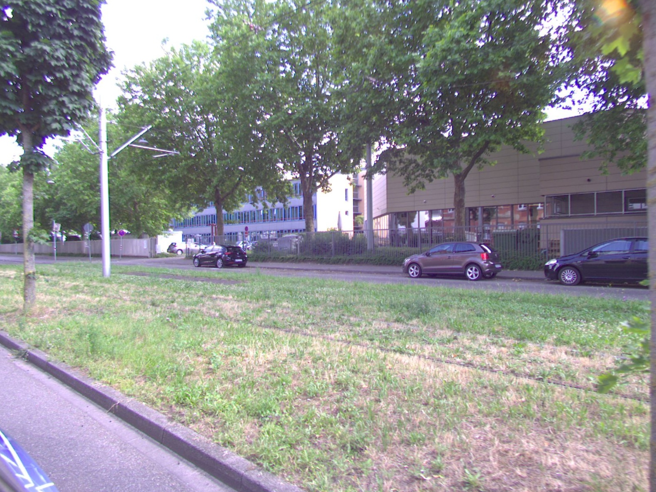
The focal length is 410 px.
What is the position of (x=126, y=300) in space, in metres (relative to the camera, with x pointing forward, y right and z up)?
(10.38, -4.97, -1.32)

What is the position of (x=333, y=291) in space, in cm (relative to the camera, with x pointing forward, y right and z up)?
(1144, 16, -121)

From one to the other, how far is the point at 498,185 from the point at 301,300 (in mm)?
20488

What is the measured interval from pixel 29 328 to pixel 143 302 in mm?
3371

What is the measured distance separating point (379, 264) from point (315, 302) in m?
14.3

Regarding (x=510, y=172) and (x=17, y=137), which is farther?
(x=510, y=172)

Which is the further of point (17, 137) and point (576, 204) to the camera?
point (576, 204)

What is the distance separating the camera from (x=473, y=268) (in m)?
14.8

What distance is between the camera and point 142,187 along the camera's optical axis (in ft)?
136

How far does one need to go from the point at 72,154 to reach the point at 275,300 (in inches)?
1536

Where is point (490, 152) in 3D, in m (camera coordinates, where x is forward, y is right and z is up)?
(22.47, 8.93, 4.99)

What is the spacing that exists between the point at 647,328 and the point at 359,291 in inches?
257

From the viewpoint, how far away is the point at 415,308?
7971 millimetres

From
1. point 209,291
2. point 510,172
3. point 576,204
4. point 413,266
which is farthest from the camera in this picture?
point 510,172

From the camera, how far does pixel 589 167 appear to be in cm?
1882

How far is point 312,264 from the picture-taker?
2643 cm

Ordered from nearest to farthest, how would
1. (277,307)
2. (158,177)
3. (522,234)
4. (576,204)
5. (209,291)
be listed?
(277,307)
(209,291)
(522,234)
(576,204)
(158,177)

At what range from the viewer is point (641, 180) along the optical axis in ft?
57.5

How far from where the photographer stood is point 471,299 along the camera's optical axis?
362 inches

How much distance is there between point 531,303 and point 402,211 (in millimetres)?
22745

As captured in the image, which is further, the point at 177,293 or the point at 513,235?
the point at 513,235

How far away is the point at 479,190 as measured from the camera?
26.8m

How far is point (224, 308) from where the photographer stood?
892 cm
